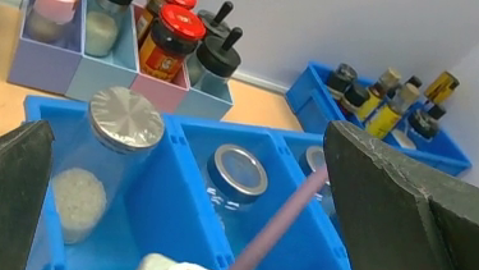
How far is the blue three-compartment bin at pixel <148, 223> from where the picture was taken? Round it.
approximately 20 in
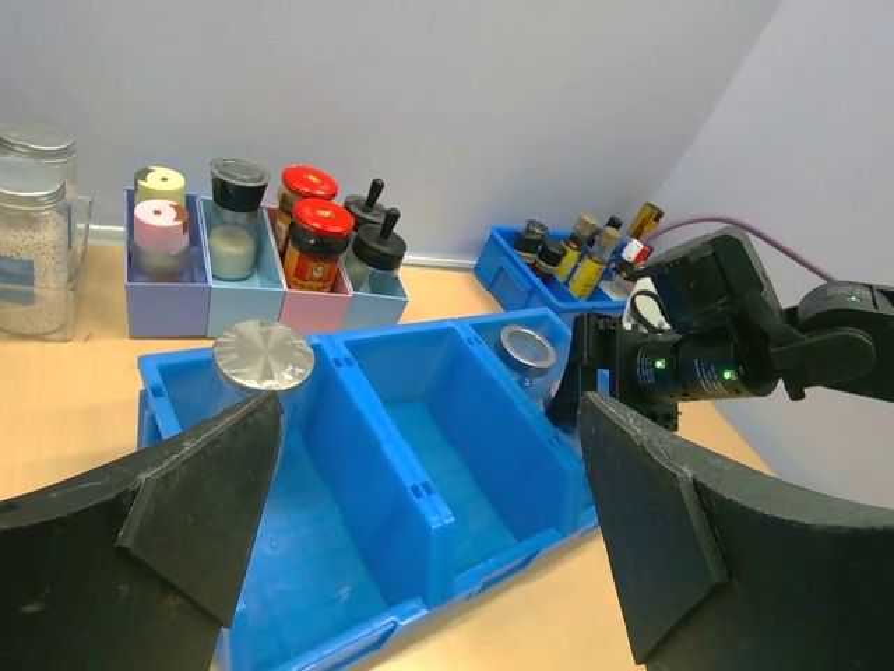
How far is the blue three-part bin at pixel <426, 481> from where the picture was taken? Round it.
approximately 16 in
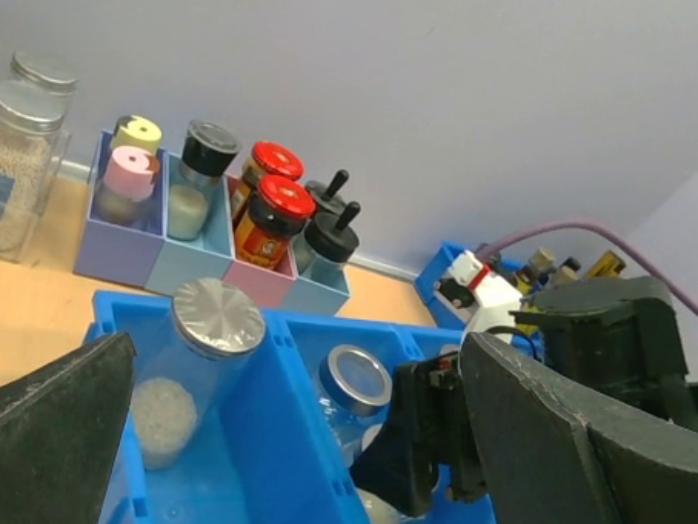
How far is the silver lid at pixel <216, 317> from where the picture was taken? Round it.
approximately 16 in
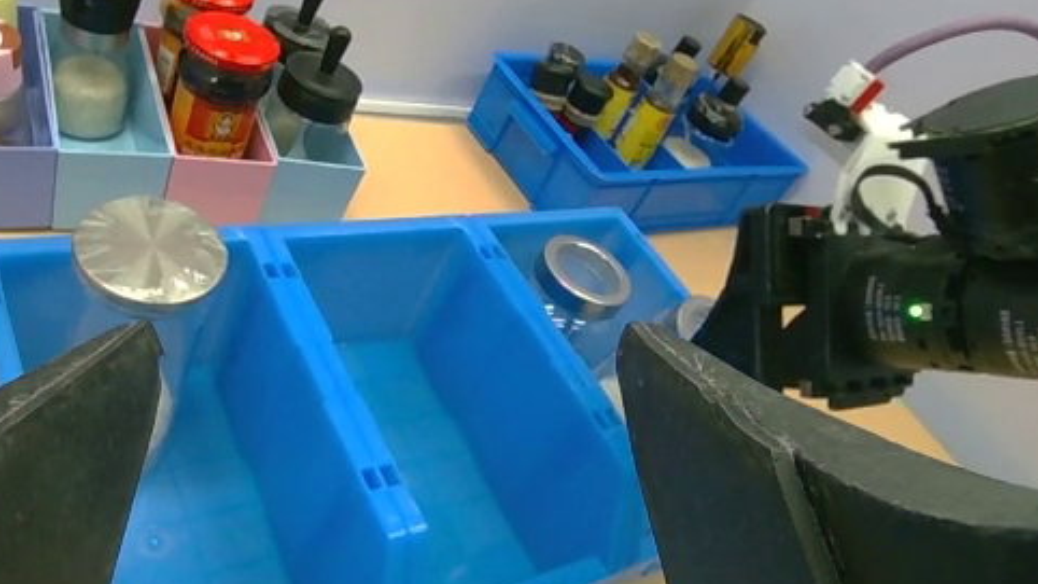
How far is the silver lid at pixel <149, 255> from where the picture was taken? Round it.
approximately 15 in
